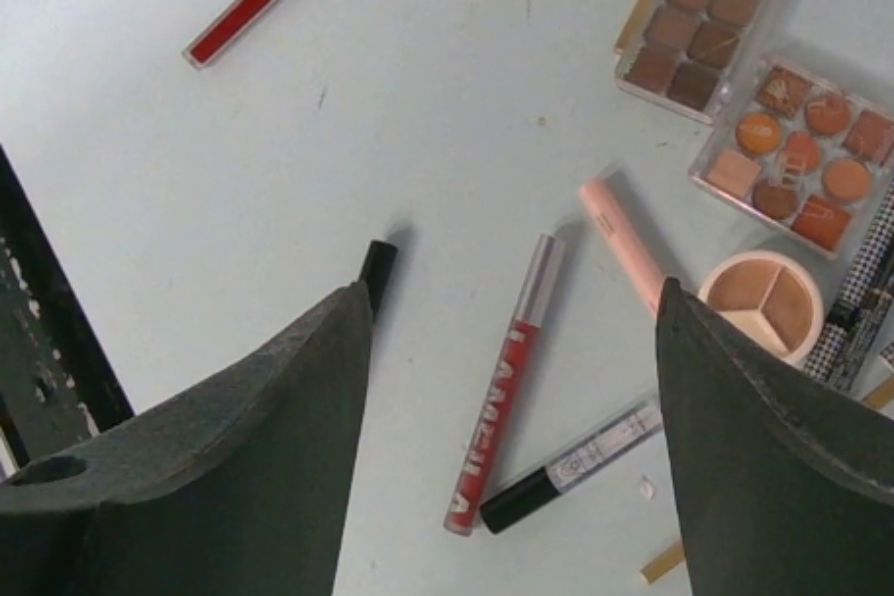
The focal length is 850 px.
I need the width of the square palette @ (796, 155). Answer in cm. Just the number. 7.1
